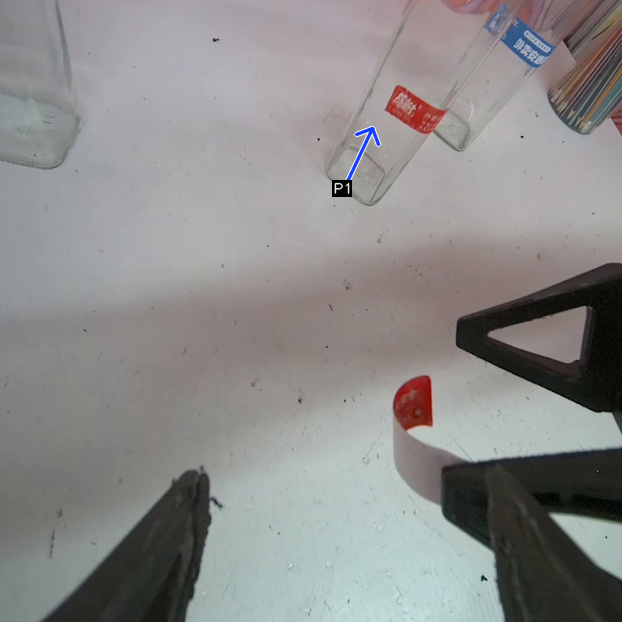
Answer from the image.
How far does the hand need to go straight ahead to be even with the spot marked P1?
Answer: around 9.1 in
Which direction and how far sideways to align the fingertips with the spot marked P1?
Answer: 0.9 in to the right
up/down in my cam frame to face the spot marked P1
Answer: up
